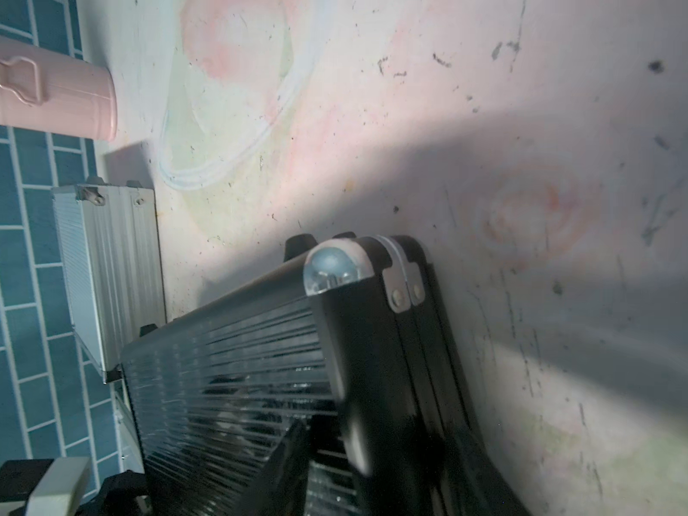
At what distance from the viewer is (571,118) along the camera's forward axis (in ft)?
0.298

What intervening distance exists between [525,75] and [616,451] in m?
0.125

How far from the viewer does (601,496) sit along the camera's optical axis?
3.71 inches

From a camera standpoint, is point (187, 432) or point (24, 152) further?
point (24, 152)

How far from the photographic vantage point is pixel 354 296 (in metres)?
0.079

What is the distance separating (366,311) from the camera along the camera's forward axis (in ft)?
0.258

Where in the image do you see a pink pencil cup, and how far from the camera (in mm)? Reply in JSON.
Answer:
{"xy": [42, 96], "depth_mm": 360}

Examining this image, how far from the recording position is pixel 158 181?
1.127ft

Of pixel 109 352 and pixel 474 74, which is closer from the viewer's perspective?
pixel 474 74

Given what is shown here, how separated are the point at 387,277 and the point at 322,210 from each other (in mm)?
96

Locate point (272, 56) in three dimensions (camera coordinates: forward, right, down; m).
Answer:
(0.189, -0.044, -0.118)

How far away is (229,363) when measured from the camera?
0.417ft

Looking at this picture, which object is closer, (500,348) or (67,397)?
(500,348)

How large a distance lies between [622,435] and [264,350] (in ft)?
0.410

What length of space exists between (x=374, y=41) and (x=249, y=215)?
14.0 centimetres

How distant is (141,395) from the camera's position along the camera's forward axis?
238 millimetres

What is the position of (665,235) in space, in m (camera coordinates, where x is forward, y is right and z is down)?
(0.078, 0.095, -0.006)

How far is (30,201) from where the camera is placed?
0.514 metres
